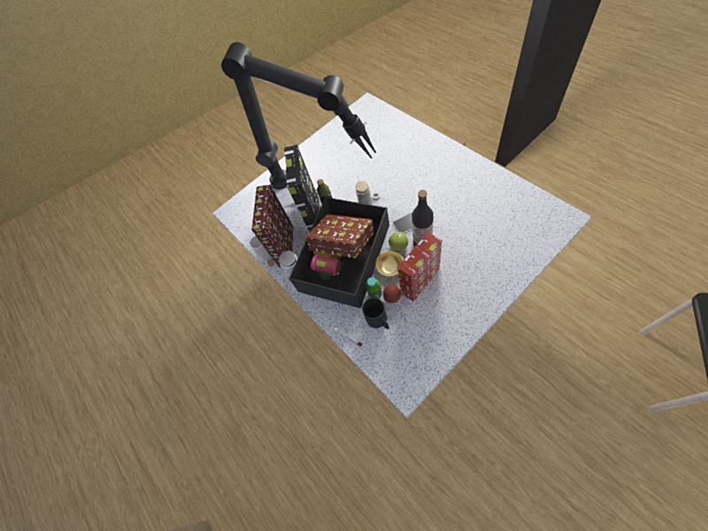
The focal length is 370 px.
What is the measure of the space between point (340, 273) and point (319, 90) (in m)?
0.65

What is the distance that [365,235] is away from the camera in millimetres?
1352

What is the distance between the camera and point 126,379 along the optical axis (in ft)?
7.43

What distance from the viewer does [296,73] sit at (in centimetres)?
119.9

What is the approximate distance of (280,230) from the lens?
1.41 m

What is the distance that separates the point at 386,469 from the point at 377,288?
106.0 centimetres

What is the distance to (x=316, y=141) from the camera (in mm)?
1811

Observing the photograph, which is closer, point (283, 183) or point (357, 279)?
point (357, 279)

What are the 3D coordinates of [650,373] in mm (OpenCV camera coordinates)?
(1465, 532, 1813)

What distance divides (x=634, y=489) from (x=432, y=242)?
4.925ft

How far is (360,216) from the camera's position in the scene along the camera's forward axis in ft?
4.96

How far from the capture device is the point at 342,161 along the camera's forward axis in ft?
5.64

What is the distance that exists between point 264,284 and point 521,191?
1.64 metres

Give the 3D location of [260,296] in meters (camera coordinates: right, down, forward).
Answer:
(-0.608, 0.199, 2.385)

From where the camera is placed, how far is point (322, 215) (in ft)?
4.85

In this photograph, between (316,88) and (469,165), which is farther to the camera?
(469,165)
